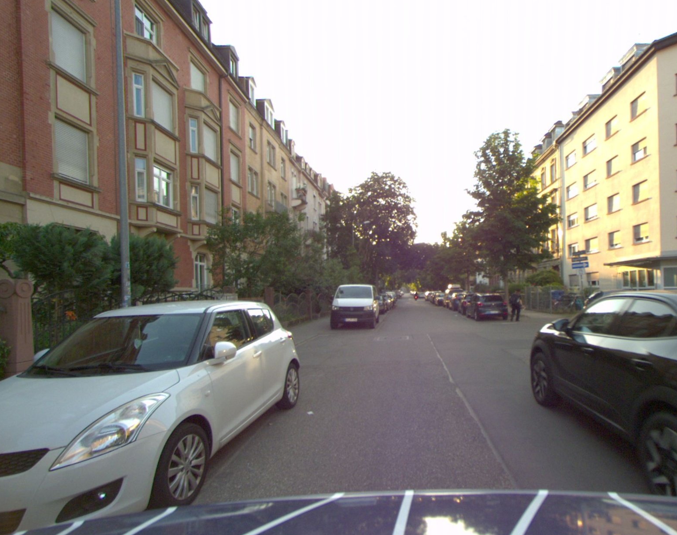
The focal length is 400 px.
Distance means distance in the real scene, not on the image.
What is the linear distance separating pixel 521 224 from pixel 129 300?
17.8 m

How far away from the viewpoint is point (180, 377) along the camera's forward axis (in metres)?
3.49

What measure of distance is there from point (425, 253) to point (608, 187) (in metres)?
17.7

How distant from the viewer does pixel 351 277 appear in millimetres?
35558

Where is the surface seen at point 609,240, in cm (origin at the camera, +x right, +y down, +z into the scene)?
(2094, -217, 2738)

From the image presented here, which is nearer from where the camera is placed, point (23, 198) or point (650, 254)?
point (23, 198)

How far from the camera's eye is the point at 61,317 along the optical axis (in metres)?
7.30

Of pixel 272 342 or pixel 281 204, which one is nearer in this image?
pixel 272 342

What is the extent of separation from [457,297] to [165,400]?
28.4 metres

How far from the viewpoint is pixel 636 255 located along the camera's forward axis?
935 inches

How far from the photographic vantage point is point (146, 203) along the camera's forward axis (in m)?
18.7

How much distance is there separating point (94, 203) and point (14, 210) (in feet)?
9.69

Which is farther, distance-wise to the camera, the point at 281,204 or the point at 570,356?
the point at 281,204

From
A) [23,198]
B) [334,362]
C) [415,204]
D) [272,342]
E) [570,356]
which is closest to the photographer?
[570,356]

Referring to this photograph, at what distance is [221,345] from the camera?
466 cm

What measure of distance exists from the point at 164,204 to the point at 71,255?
45.7ft

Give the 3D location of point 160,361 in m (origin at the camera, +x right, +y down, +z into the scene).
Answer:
(-1.92, 1.07, 4.82)

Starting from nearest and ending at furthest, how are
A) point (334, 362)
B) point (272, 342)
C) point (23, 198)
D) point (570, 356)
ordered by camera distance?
point (570, 356)
point (272, 342)
point (334, 362)
point (23, 198)

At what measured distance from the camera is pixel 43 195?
1428cm

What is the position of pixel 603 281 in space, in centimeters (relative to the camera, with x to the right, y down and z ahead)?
(2116, 107, 2819)

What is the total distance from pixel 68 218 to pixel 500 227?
18500 mm

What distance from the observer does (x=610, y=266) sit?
25.7m

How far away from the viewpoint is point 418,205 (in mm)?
42410
